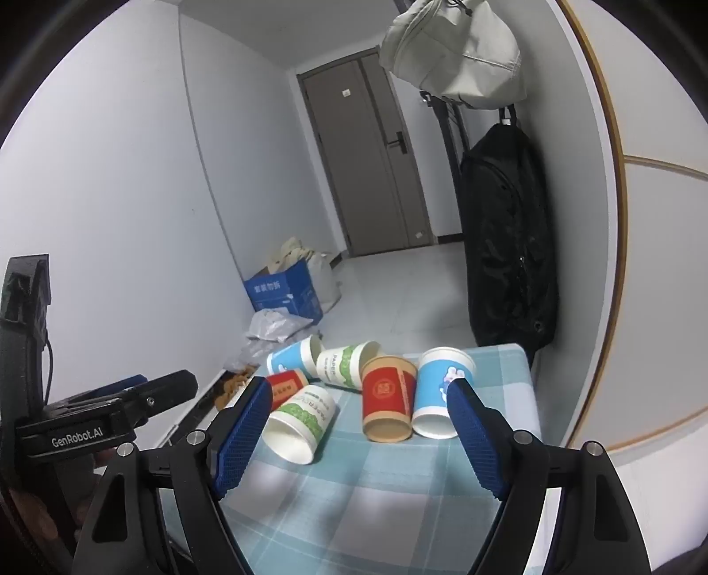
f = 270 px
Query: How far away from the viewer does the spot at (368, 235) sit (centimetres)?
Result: 249.7
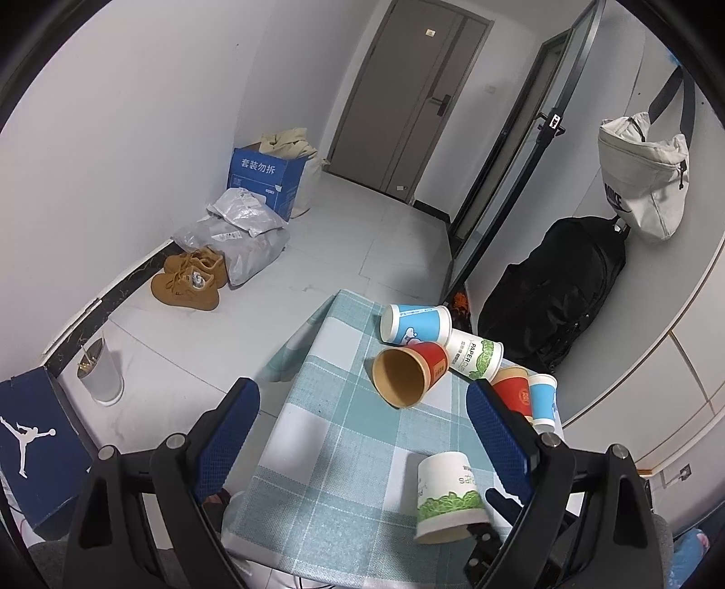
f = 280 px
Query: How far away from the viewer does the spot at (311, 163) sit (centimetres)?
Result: 120.0
